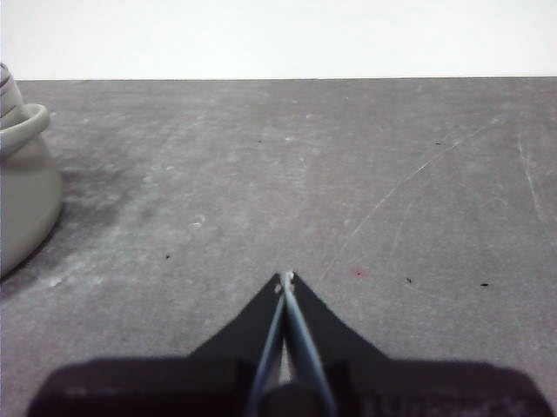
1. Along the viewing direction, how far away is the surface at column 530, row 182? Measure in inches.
Around 15.6 inches.
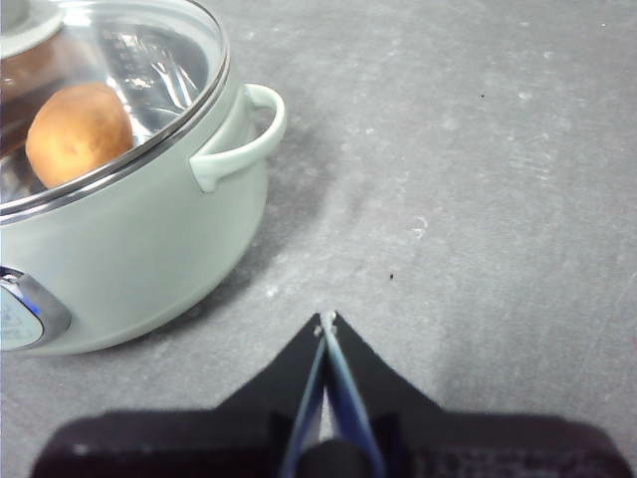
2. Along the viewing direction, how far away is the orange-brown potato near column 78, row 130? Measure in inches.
Around 11.3 inches.
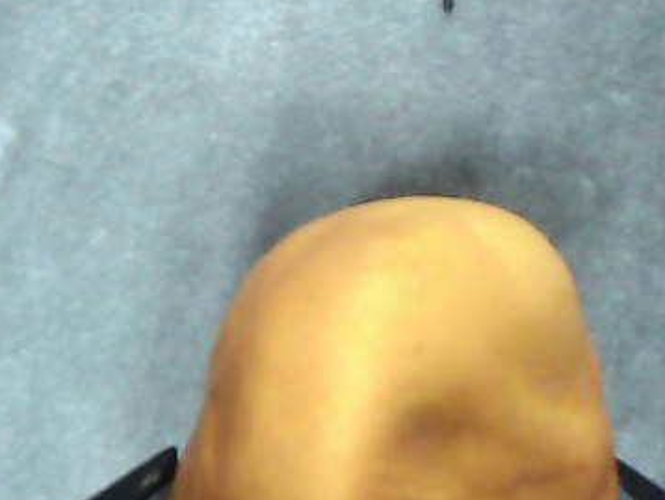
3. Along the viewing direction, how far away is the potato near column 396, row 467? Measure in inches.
Around 3.4 inches.
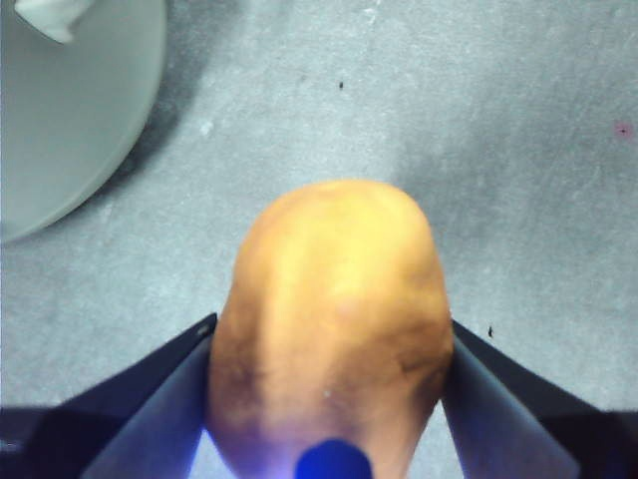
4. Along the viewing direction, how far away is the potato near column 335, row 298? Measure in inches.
Around 3.4 inches.
